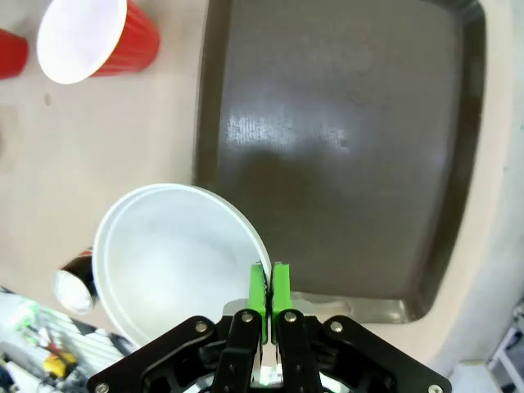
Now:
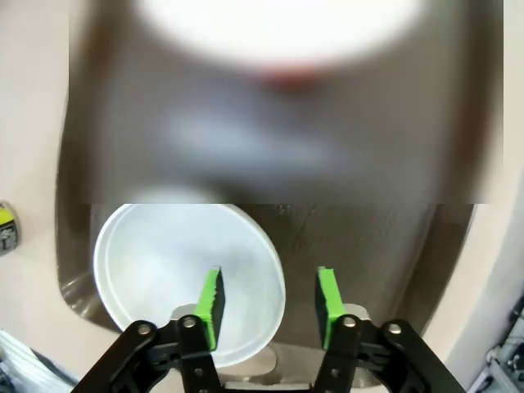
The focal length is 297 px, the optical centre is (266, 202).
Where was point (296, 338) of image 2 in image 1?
[361, 292]
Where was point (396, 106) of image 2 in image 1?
[414, 137]
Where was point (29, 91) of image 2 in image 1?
[137, 141]
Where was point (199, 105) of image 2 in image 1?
[289, 149]
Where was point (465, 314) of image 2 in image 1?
[472, 267]
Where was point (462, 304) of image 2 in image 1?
[468, 259]
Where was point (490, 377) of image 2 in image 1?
[519, 333]
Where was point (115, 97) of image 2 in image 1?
[224, 146]
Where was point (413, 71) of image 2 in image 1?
[424, 111]
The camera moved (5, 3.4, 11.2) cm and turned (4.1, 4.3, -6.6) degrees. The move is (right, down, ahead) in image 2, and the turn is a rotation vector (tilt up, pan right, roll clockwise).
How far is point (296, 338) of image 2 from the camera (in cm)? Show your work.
Same point in image 1: (361, 292)
Lens distortion: too large to triangulate
Depth ≈ 22.1 cm
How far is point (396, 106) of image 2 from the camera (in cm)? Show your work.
Same point in image 1: (414, 137)
Lens distortion: too large to triangulate
Depth ≈ 17.9 cm
